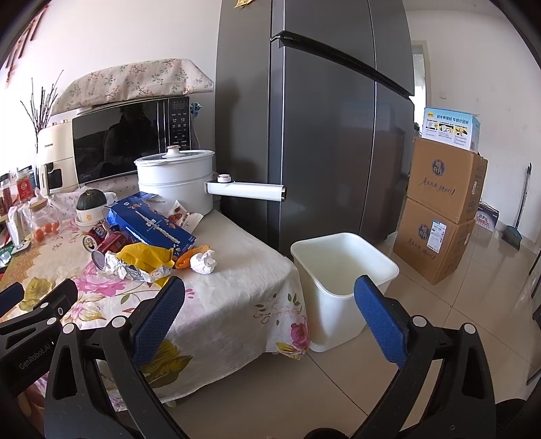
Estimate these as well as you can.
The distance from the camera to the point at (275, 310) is 35.8cm.
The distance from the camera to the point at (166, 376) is 24.4cm.
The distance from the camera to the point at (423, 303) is 61.5cm.
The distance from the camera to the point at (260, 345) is 37.6cm.
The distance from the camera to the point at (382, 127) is 67.9cm.
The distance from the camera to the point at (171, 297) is 9.1cm.
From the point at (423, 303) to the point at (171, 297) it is 88.8cm.
